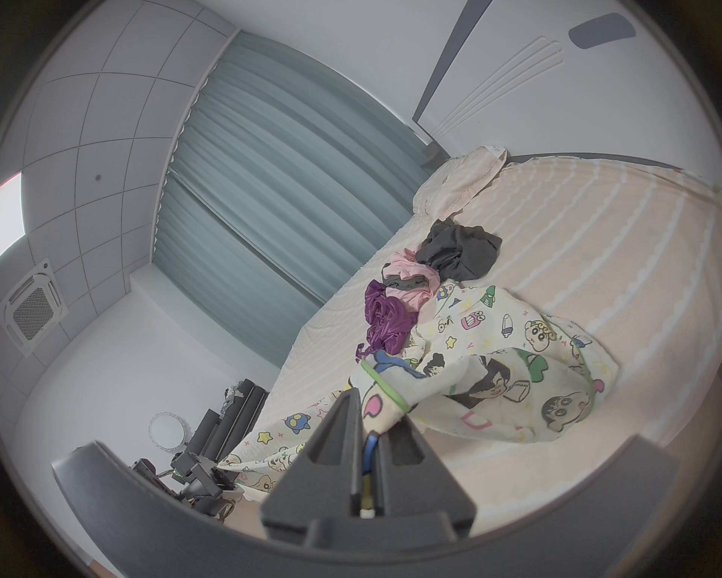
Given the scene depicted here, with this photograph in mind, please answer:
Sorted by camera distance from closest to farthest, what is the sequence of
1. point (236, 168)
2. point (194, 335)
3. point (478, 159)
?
point (478, 159) < point (236, 168) < point (194, 335)

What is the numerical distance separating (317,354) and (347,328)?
24.8cm

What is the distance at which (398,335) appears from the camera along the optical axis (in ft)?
1.554

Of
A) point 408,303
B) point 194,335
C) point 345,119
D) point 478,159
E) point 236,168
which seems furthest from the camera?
point 194,335

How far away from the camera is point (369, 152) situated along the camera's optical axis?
1.388 meters

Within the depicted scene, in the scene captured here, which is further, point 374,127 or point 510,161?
point 374,127

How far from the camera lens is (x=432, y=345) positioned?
0.388 metres

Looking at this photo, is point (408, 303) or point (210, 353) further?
point (210, 353)

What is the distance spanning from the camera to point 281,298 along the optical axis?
2096mm

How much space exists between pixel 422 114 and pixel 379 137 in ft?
1.916

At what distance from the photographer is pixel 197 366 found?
7.262 ft

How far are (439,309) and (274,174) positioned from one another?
176.5 cm

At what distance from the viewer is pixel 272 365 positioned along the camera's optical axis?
8.988ft

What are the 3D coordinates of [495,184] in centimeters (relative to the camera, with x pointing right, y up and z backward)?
(51.1, 39.3, -58.7)

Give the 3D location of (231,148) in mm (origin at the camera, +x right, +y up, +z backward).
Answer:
(-1213, 1325, -1370)

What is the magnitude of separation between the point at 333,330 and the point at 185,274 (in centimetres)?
259.9

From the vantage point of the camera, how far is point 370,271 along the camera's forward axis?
1.217m

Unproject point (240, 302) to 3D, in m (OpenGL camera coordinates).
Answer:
(-1.505, -0.169, -2.219)

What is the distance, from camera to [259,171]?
1471 mm

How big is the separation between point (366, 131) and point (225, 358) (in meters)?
3.150

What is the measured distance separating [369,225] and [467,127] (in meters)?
1.093

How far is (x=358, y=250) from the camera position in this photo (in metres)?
1.748

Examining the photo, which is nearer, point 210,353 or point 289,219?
point 289,219
